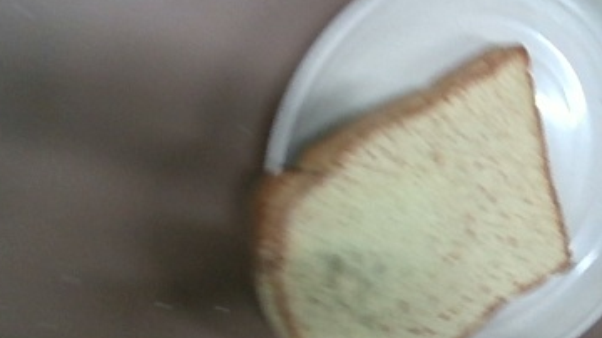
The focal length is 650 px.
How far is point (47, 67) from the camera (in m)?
0.239
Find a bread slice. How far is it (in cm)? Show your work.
Pixel: (413, 221)
Endpoints: (264, 307), (546, 161)
Size in the image = √((546 - 264)² + (307 - 161)²) = 318 px
True size ≈ 13.8 cm
Depth = focal length · true size / size in the image = 650 · 13.8 / 318 = 28.2 cm
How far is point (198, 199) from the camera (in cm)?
27.1
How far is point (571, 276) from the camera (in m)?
0.329
